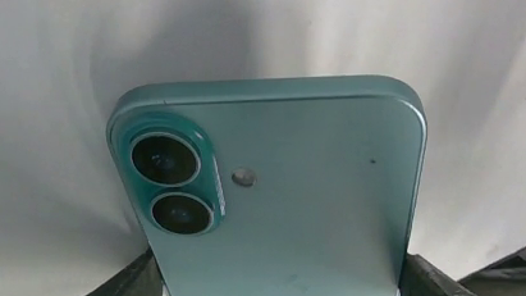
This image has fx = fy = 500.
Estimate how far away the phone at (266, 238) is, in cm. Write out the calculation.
Physical size ≈ 7.0 cm
Edges: (148, 242), (410, 234)
Apparent size = √((410 - 148)² + (242 - 234)²) = 262 px
Distance = focal length × physical size / apparent size = 500 × 7.0 / 262 = 13.4 cm
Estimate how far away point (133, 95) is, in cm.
10.5
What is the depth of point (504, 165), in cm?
27.2
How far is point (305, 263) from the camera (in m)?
0.14
